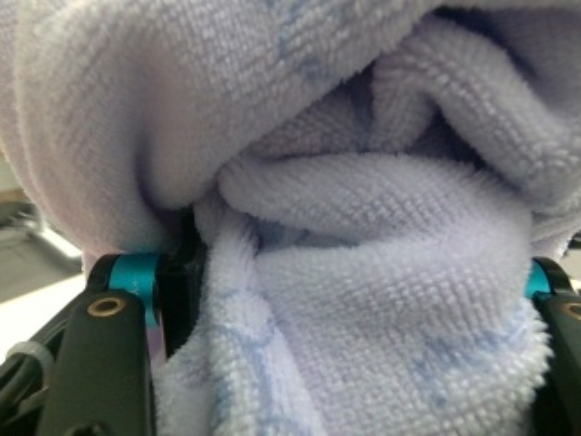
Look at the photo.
Q: Depth to the cloth at pixel column 347, row 226, please. Report lengths in cm. Roughly is fine.
A: 6 cm
Q: In this picture, how far from the camera is the point at column 336, row 315, in cm? Roughly is fine.
A: 6 cm
Q: Could you estimate how far the point at column 269, row 238 is from the camera, in cm? Roughly is fine.
A: 8 cm
